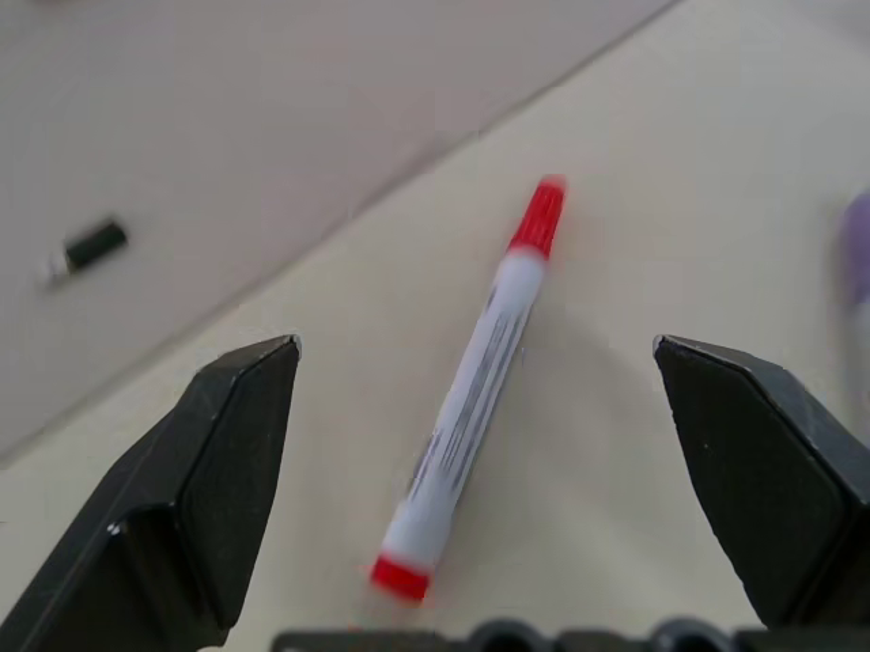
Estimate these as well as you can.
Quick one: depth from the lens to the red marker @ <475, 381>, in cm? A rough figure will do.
15
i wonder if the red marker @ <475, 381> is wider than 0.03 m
No
